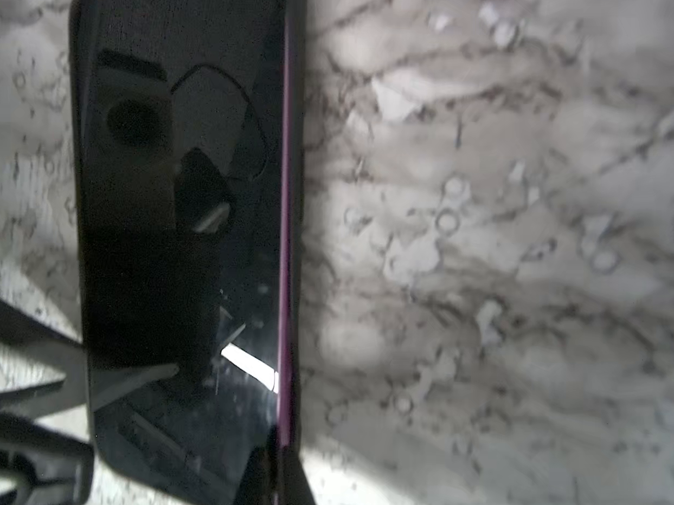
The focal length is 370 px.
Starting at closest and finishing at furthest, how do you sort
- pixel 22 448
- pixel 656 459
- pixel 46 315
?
pixel 22 448, pixel 656 459, pixel 46 315

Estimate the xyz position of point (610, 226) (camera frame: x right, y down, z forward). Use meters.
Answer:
(0.058, -0.005, 0.091)

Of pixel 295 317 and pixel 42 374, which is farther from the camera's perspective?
pixel 42 374

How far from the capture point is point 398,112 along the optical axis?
96 mm

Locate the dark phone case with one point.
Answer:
(288,201)

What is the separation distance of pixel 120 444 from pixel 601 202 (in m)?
0.148

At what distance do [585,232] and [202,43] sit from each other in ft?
0.329

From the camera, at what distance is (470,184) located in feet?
0.311

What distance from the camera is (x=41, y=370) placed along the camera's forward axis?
0.129 m

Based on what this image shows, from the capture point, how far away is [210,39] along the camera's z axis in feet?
0.295

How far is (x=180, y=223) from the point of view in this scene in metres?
0.097

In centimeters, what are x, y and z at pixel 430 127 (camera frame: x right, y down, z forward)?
(2.2, -2.8, 9.5)

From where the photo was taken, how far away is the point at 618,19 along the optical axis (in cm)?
8.7

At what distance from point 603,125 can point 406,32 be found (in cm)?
4.7

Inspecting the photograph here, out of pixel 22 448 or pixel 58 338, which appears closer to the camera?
pixel 22 448

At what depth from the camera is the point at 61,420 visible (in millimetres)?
129

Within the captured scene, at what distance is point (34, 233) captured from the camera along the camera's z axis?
0.122 meters

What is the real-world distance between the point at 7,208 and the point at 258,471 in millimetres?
135

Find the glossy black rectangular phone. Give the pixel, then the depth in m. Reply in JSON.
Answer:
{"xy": [180, 229], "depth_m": 0.097}
